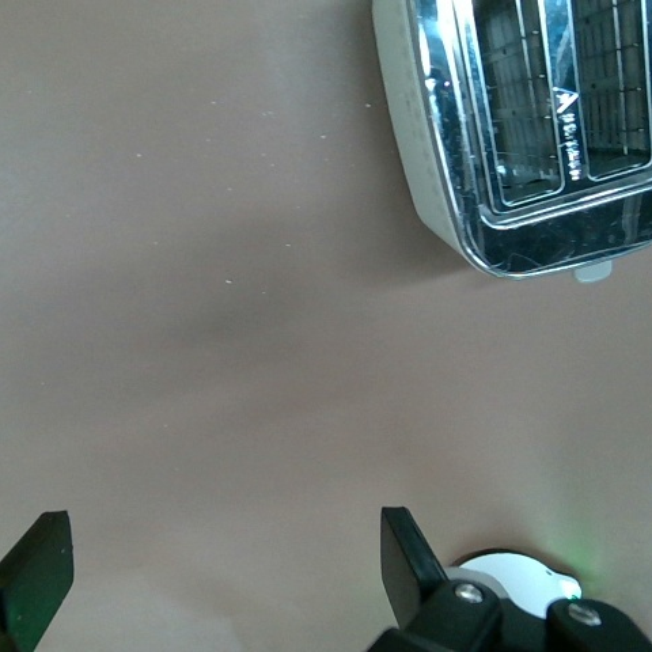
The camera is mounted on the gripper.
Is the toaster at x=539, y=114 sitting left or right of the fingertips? Right.
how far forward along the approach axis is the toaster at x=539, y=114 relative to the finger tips 18.0 centimeters.
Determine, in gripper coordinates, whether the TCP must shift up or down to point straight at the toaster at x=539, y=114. Up.
